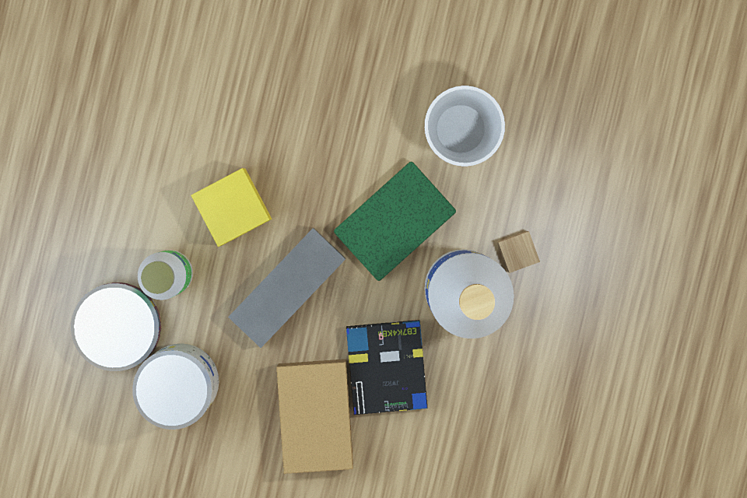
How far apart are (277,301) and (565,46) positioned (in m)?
0.375

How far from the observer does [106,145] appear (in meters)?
2.273

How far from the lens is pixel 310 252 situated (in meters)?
2.238

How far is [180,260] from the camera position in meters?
2.197

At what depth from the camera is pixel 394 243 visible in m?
2.248

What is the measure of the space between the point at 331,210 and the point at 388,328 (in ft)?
0.426

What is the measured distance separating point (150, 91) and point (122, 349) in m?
0.254

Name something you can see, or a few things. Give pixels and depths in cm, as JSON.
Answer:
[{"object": "box", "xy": [387, 367], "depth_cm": 224.9}, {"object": "cup", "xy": [464, 125], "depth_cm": 226.9}]

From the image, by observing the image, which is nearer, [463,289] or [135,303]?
[463,289]

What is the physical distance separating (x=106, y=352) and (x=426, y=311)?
0.313 meters

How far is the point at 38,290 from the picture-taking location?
227.6cm

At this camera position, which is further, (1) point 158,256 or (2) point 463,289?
(1) point 158,256

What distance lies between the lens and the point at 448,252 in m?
2.272

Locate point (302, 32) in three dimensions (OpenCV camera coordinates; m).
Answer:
(-0.069, -0.211, 2.271)

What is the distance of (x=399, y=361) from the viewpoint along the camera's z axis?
2249 millimetres

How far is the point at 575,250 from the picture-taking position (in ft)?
7.466

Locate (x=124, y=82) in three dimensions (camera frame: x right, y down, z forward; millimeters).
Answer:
(-243, -163, 2272)
